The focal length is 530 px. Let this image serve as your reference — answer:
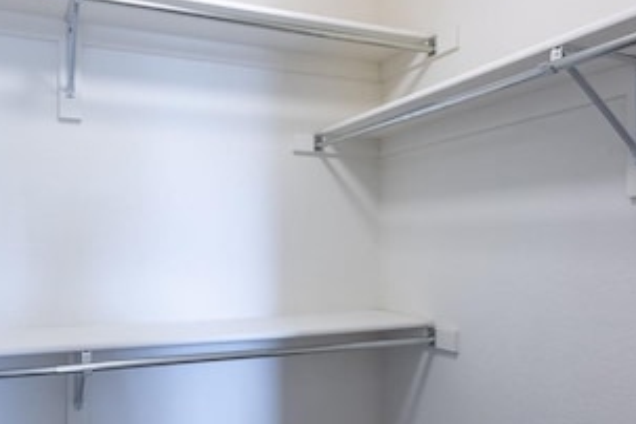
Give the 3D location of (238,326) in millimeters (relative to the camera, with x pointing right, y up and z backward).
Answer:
(-261, -367, -1638)

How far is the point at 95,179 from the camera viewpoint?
1561 mm

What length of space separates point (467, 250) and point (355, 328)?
1.39ft

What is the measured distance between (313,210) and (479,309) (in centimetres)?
64

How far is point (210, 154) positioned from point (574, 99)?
1020mm

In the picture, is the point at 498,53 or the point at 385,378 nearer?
the point at 498,53

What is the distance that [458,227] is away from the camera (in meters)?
1.81

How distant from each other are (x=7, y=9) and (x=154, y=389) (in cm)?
124

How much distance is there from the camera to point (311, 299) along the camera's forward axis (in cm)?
196

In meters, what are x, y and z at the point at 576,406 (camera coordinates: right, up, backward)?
(0.62, -0.49, -1.44)

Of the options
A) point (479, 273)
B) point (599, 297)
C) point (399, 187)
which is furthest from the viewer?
point (399, 187)

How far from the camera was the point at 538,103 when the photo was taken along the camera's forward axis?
158cm

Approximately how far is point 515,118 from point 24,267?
147cm

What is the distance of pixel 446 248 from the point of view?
72.7 inches

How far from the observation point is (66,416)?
145cm

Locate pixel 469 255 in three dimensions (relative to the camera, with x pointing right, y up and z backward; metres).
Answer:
(0.44, -0.14, -1.76)

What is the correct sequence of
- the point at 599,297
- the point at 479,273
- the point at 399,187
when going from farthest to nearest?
1. the point at 399,187
2. the point at 479,273
3. the point at 599,297

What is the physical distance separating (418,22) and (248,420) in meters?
1.51

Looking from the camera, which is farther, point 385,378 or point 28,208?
point 385,378

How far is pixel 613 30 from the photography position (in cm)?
116

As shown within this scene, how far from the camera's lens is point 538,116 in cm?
158

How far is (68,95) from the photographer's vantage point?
1518 millimetres

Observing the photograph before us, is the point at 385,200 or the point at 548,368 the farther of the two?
the point at 385,200
